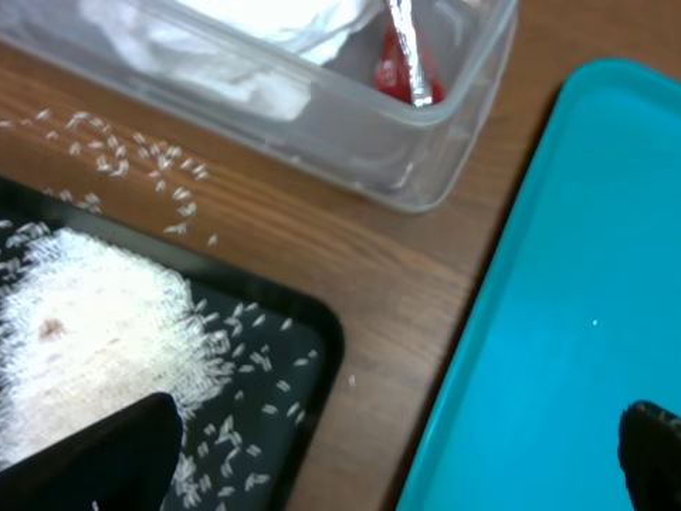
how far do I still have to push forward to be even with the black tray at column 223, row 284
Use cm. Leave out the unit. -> 14.8
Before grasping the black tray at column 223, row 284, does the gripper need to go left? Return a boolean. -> true
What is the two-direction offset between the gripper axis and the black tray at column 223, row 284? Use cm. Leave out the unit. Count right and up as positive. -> [-9.9, -5.2]
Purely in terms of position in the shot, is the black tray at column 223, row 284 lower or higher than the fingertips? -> higher
